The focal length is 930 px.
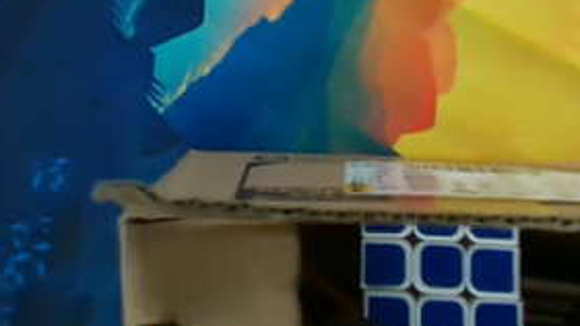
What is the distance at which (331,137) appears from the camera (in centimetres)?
40.6

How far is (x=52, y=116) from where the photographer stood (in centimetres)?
40.4

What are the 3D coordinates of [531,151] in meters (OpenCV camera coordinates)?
(0.104, -0.005, 0.407)

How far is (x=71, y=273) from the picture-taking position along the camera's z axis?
0.413m

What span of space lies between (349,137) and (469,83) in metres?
0.056

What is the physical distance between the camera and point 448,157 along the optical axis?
1.336ft

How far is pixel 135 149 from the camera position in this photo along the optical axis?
1.332 ft

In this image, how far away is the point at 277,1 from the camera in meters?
0.398

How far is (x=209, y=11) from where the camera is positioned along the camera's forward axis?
0.398 metres

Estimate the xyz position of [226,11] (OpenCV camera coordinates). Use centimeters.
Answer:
(-2.8, -6.5, 39.8)

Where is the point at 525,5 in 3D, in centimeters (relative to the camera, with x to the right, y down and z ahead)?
(10.1, -6.8, 39.8)

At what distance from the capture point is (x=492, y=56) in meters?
0.401

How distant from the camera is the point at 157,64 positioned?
0.401m

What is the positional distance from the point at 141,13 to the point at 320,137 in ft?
0.311
